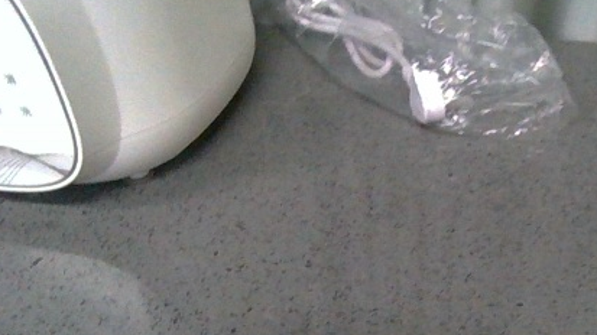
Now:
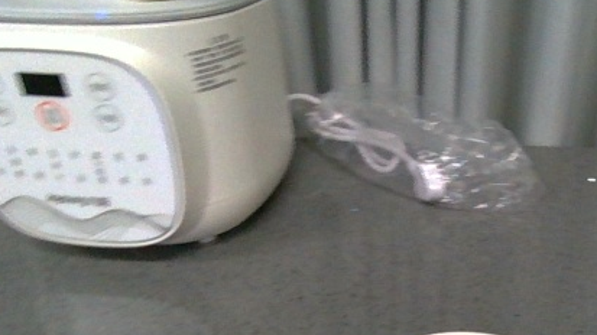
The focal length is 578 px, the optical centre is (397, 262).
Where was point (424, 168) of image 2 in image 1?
[422, 78]
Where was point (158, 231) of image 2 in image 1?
[57, 174]
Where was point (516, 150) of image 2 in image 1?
[543, 55]
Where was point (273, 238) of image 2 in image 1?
[222, 174]
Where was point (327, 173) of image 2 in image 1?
[304, 77]
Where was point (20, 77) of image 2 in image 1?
out of view
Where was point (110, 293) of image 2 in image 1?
[7, 252]
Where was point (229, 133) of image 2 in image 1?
[138, 40]
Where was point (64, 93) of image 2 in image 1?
out of view
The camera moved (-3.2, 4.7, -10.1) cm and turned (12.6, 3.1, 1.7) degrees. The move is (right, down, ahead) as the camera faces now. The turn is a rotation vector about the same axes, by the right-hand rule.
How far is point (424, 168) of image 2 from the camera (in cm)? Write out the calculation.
Same point in image 1: (422, 78)
Lens distortion: small
Without the rotation = (422, 78) rotated by (-12.6, -3.1, -1.7) degrees = (387, 211)
Parallax in y = 211 - 168 = 43 px
Pixels from centre = 211 - 262 = -51 px
Depth = (focal length × move down - pixels from centre × move ahead) / parallax = (578 × 4.7 - (-51) × (-10.1)) / 43 = (2716.6 - 515.1) / 43 = 2201.5 / 43 = 51.2 cm
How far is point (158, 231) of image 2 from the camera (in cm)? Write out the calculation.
Same point in image 1: (57, 174)
Lens distortion: small
Without the rotation = (57, 174) rotated by (-12.6, -3.1, -1.7) degrees = (16, 312)
Parallax in x = 16 - 158 = -142 px
Pixels from centre = 16 - 397 = -381 px
Depth = (focal length × move right - pixels from centre × move ahead) / parallax = (578 × (-3.2) - (-381) × (-10.1)) / (-142) = (-1849.6 - 3848.1) / (-142) = -5697.7 / (-142) = 40.1 cm
